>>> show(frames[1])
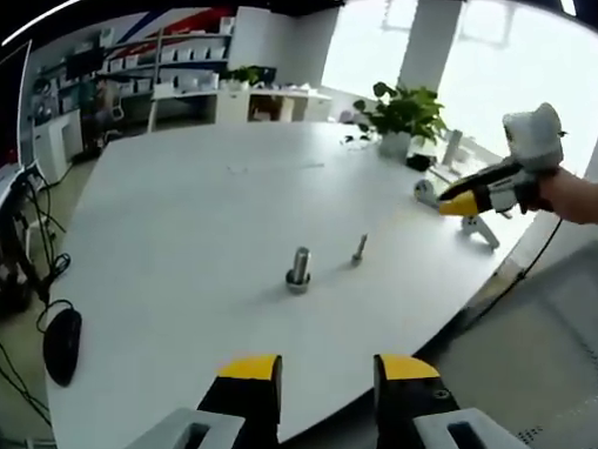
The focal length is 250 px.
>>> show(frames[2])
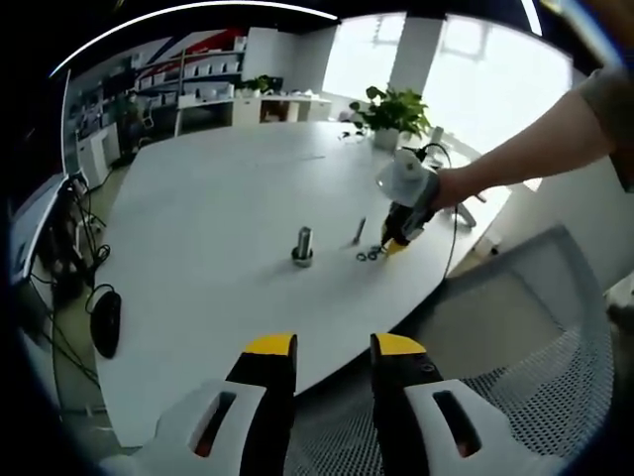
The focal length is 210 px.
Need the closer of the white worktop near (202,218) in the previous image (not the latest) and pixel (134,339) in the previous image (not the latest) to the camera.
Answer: pixel (134,339) in the previous image (not the latest)
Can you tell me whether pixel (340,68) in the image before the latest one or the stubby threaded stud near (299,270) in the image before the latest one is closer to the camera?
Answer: stubby threaded stud near (299,270) in the image before the latest one
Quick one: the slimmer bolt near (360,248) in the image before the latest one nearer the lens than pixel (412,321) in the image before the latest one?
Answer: No
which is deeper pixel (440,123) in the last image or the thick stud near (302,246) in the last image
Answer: pixel (440,123) in the last image
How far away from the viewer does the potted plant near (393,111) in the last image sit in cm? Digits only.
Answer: 83.2
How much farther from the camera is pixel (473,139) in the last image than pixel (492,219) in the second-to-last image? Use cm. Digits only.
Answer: 131.1
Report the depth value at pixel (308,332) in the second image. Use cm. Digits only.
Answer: 26.5
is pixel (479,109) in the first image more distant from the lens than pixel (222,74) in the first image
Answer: No
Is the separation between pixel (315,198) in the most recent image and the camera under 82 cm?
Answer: Yes
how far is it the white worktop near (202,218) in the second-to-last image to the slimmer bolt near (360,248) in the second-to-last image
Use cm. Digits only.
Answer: 30.4
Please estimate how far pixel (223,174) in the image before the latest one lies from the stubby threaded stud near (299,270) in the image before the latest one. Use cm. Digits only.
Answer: 41.6
